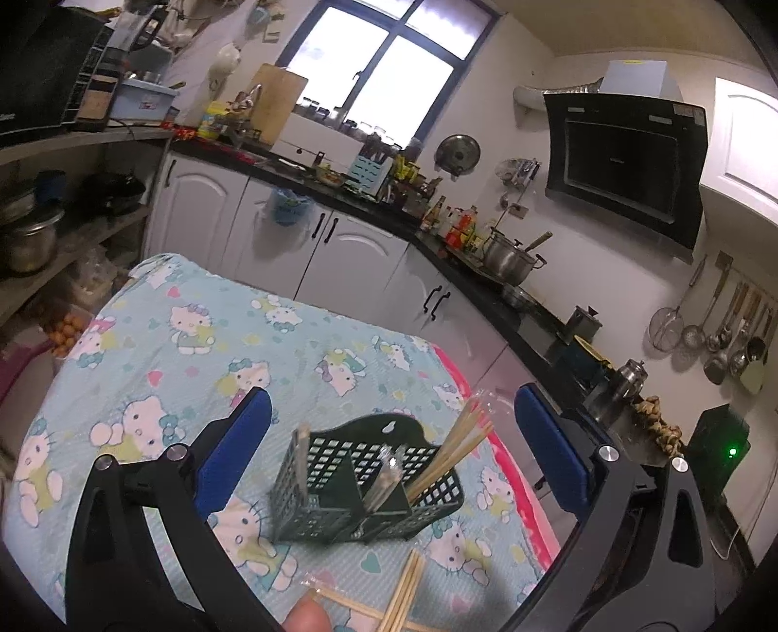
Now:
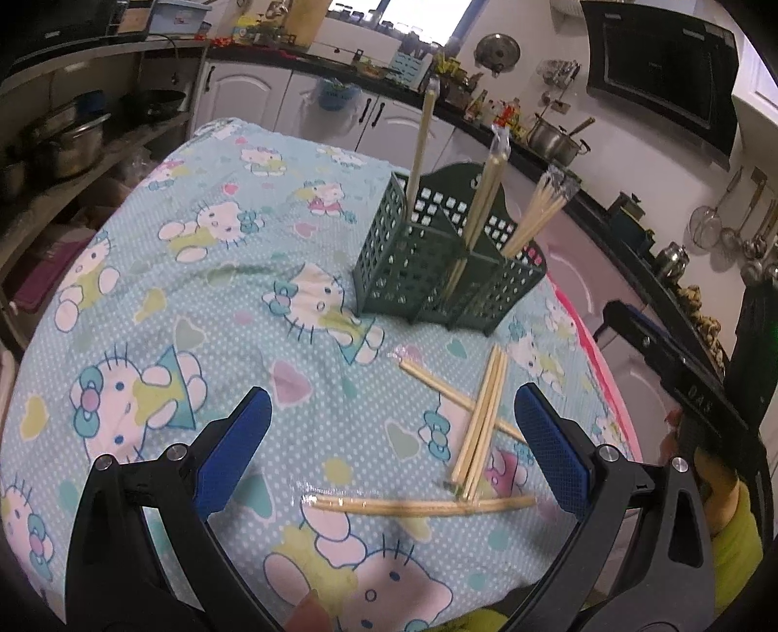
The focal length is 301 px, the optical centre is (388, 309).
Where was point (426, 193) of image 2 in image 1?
[333, 443]
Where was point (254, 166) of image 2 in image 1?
[181, 338]
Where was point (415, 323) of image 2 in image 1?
[331, 545]
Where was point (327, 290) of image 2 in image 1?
[244, 521]
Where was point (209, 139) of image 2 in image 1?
[143, 286]
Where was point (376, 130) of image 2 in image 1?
[328, 246]
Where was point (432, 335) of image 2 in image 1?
[346, 555]
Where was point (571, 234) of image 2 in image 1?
[519, 377]
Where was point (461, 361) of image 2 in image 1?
[374, 577]
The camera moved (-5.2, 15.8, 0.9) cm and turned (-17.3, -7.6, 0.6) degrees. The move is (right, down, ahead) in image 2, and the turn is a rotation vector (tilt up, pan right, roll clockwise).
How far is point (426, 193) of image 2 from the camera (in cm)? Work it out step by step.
Match in image 1: (333, 443)
Lens distortion: too large to triangulate
Estimated depth ≈ 28.2 cm
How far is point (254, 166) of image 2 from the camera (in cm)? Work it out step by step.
Match in image 1: (181, 338)
Lens distortion: too large to triangulate
Estimated depth ≈ 41.3 cm
